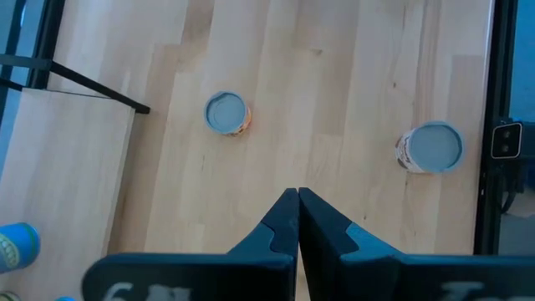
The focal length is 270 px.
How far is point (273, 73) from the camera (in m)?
0.425
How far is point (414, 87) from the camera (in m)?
0.394
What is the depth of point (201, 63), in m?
0.444
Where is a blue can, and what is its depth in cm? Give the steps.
Pixel: (19, 237)
Opposite edges: (20, 223), (20, 268)
Size in the image = 268 − 223 = 45 px
Real size ≈ 6.3 cm
Depth = focal length × real size / size in the image = 270 × 6.3 / 45 = 37.8 cm
